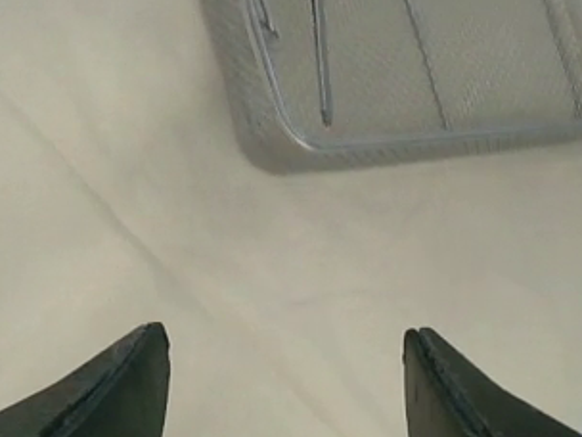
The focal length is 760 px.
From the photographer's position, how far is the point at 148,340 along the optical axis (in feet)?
0.44

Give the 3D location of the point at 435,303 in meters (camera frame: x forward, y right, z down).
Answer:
(0.501, 0.097, 0.057)

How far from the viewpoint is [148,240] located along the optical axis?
427 mm

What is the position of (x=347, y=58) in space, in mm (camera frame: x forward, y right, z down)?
(530, 40, -111)

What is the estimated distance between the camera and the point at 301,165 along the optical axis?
0.48 metres

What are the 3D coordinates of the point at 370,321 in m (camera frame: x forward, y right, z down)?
(0.475, 0.051, 0.065)

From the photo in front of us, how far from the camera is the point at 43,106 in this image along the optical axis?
0.42 meters

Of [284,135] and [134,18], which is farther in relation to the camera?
[134,18]

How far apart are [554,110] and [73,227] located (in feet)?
1.30

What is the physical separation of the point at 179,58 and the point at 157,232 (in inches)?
4.48

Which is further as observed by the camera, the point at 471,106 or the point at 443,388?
the point at 471,106

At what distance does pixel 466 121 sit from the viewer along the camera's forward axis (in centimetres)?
56.2

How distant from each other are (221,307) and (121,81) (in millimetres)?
145

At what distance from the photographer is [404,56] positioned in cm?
55.3

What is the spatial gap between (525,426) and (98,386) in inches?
2.31

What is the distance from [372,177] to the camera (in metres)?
0.51

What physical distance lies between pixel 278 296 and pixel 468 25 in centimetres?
28.2

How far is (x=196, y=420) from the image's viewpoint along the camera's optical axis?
1.338 feet

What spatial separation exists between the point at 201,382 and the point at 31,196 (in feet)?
0.45

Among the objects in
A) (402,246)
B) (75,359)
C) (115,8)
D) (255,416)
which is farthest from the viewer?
(402,246)

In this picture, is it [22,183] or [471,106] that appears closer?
[22,183]

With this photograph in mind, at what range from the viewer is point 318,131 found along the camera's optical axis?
50.2 centimetres

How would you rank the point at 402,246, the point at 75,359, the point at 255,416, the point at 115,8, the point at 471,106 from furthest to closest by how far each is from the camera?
the point at 471,106 → the point at 402,246 → the point at 115,8 → the point at 255,416 → the point at 75,359
